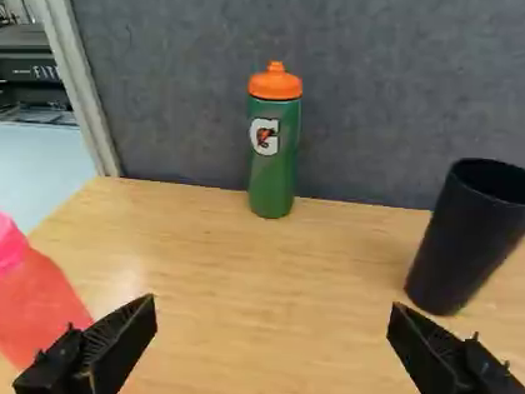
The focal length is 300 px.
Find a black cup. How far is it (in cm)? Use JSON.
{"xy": [473, 235], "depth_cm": 27.7}
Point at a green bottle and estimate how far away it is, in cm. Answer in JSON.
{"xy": [274, 153], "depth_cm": 41.6}
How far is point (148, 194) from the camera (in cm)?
53.6
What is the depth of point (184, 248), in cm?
43.5
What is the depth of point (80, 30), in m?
0.443
